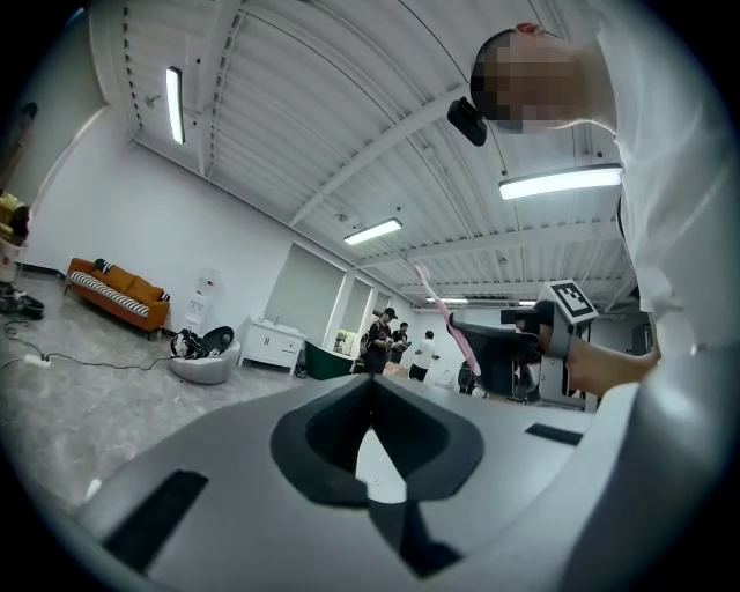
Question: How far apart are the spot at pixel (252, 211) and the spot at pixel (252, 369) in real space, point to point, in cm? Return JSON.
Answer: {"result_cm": 294}

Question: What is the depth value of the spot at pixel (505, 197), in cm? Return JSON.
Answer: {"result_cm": 129}

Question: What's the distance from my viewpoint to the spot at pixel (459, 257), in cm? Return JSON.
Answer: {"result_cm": 307}

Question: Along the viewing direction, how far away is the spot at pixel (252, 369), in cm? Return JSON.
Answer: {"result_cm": 244}

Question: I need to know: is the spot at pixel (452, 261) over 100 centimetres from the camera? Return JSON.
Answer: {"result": true}

